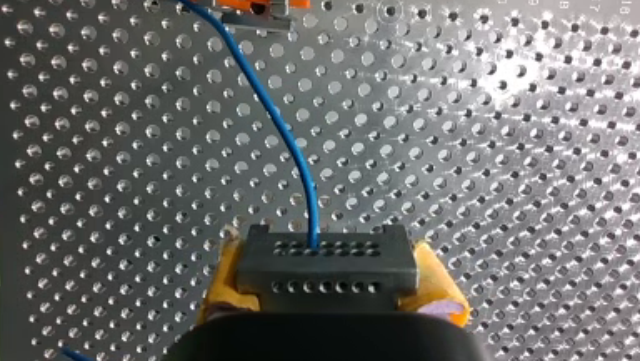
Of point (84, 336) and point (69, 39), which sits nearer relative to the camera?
point (69, 39)

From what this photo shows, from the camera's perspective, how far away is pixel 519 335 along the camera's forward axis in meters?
0.389

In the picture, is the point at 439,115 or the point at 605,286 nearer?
the point at 439,115

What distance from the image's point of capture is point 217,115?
33.8 centimetres

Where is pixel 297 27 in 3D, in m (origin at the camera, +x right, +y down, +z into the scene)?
(-0.014, -0.098, 0.324)

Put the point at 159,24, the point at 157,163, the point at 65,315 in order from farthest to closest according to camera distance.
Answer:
the point at 65,315 > the point at 157,163 > the point at 159,24

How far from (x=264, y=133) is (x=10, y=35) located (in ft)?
0.560

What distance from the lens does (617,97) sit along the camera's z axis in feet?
1.118

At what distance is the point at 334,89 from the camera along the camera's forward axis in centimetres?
33.5

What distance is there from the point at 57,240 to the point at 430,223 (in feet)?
0.880

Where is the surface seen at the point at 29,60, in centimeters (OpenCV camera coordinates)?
(-18.7, -7.7, 32.6)

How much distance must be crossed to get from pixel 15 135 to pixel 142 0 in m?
0.126

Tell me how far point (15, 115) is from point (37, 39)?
0.175 feet

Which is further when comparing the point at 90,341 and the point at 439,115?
the point at 90,341

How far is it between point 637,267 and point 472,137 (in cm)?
16.5

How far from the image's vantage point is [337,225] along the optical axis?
1.187 ft

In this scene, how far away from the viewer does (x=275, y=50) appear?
0.328 meters

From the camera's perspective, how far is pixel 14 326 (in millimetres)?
377

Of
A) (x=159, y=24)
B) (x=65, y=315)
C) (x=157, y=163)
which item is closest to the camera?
(x=159, y=24)

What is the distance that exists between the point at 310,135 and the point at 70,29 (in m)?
0.166

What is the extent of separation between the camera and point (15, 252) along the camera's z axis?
36.1 centimetres

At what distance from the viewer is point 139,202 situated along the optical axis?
0.356 meters

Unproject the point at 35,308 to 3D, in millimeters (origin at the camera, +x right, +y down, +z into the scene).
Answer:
(-212, 96, 373)
